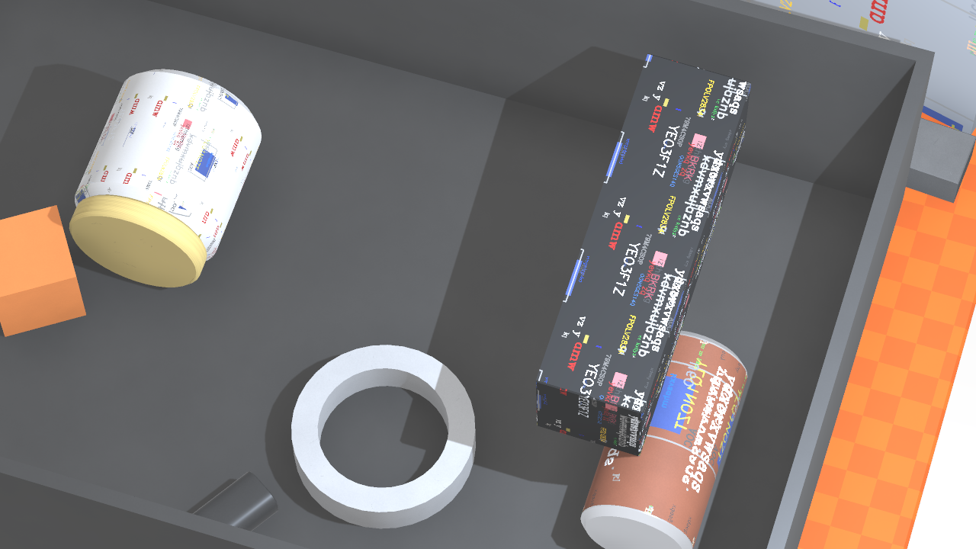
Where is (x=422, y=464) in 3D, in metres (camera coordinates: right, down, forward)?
(-0.038, 0.111, 1.908)

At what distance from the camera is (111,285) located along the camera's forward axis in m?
1.964

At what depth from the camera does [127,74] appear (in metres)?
2.032

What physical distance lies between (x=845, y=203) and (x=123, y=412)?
453mm

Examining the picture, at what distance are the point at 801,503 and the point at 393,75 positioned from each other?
1.421 feet

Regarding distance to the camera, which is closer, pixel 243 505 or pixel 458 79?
pixel 243 505

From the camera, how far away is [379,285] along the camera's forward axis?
1963 millimetres

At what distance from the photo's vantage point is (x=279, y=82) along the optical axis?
6.654ft

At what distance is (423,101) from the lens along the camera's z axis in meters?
2.021

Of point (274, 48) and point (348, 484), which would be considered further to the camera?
point (274, 48)

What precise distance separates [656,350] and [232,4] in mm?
406

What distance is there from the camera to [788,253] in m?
1.970

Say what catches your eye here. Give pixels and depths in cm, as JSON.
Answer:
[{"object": "plug", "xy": [241, 504], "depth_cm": 187.5}, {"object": "block", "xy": [939, 160], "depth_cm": 197.3}]

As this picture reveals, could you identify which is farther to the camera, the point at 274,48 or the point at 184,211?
the point at 274,48

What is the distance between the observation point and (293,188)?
6.540 ft

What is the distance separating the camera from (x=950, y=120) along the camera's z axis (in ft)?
6.581

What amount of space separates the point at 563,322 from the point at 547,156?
232 mm

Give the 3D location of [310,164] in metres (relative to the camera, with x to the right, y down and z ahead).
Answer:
(-0.108, -0.067, 2.001)
